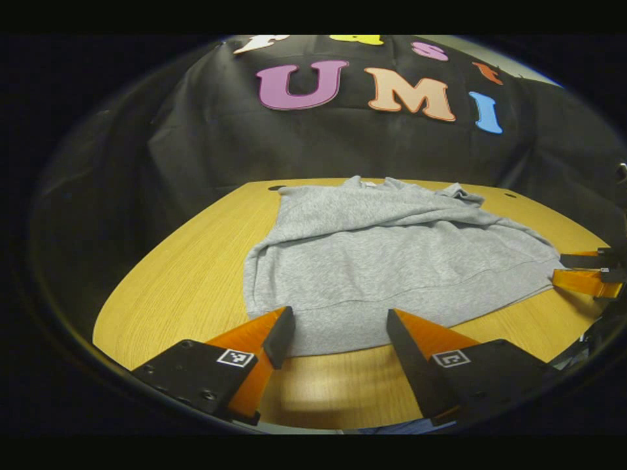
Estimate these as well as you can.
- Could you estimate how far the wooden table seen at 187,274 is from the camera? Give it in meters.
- 0.217 m
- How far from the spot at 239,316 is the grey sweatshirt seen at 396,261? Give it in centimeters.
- 16.6 cm
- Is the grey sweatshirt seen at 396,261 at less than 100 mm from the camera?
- no
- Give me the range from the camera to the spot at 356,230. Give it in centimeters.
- 27.3 cm
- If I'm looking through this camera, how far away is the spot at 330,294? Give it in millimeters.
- 171 mm
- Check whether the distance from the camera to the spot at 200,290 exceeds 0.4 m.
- no
